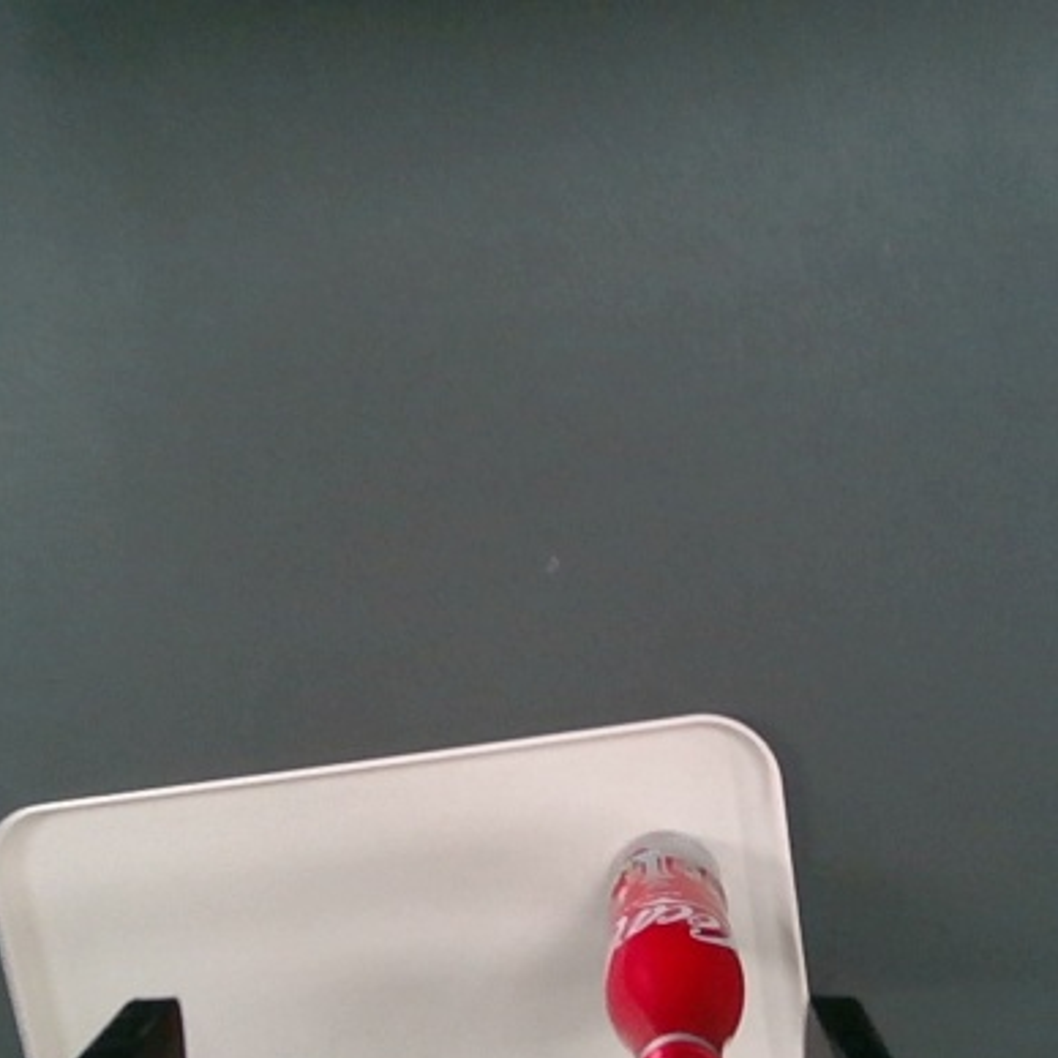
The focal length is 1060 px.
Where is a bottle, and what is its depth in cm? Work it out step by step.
Pixel: (674, 980)
Endpoints: (606, 989), (743, 989)
Size in the image = 743 − 606 = 137 px
True size ≈ 4.9 cm
Depth = focal length × true size ÷ size in the image = 1060 × 4.9 ÷ 137 = 37.9 cm
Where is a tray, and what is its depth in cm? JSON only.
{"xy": [377, 933], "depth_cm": 50.4}
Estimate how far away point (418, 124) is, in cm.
45.7
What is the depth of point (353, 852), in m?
0.500
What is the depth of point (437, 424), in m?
0.473
